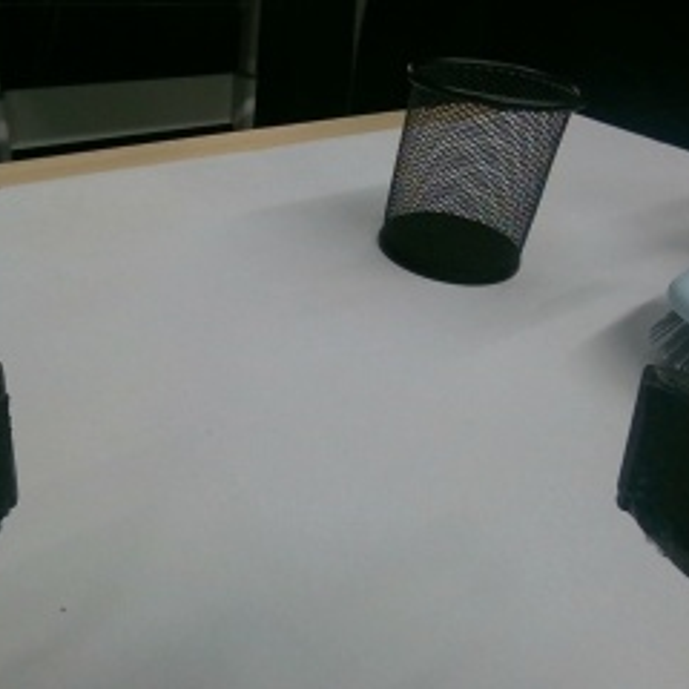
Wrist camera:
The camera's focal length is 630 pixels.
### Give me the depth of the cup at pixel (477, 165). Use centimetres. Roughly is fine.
About 31 centimetres.

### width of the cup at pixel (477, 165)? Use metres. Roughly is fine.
About 0.08 metres.

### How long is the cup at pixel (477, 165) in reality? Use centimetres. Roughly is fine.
About 12 centimetres.

